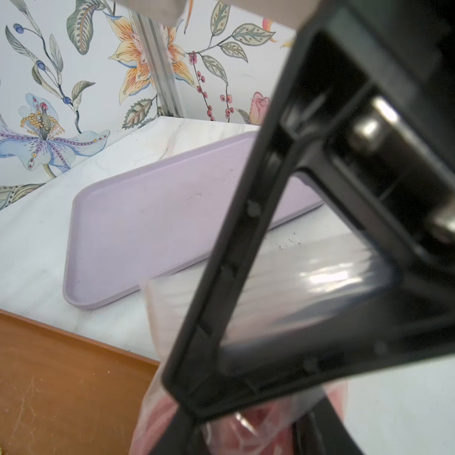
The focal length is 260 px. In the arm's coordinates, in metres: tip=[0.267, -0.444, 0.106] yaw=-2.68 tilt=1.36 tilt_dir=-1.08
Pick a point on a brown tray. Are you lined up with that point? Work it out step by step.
Brown tray: pixel (63, 386)
Going straight down, the gripper lands at: (272, 436)
Offset right in the picture ~ -0.152 m
Offset up in the picture ~ 0.032 m
Picture right, in the arm's axes = (cos(yaw), sin(yaw)) = (cos(-2.68), sin(-2.68)) = (-0.895, -0.445)
Picture up, in the arm's axes = (-sin(yaw), cos(yaw)) = (0.445, -0.895)
Move = offset right * picture right + offset up * picture up = -0.152 * (-0.895, -0.445) + 0.032 * (0.445, -0.895) = (0.150, 0.039) m
New position = tip + move = (0.267, -0.444) + (0.150, 0.039) = (0.417, -0.405) m
Distance to move = sqrt(0.150**2 + 0.039**2) = 0.155 m
Lined up (within 0.02 m)? 0.155 >= 0.02, so no
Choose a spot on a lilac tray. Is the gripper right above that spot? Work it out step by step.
Lilac tray: pixel (147, 218)
Going straight down, the gripper lands at: (272, 436)
Offset right in the picture ~ -0.146 m
Offset up in the picture ~ 0.207 m
Picture right, in the arm's axes = (cos(yaw), sin(yaw)) = (cos(-2.68), sin(-2.68)) = (-0.895, -0.445)
Picture up, in the arm's axes = (-sin(yaw), cos(yaw)) = (0.445, -0.895)
Move = offset right * picture right + offset up * picture up = -0.146 * (-0.895, -0.445) + 0.207 * (0.445, -0.895) = (0.223, -0.120) m
New position = tip + move = (0.267, -0.444) + (0.223, -0.120) = (0.490, -0.564) m
Distance to move = sqrt(0.223**2 + (-0.120)**2) = 0.253 m
Lined up (within 0.02 m)? 0.253 >= 0.02, so no
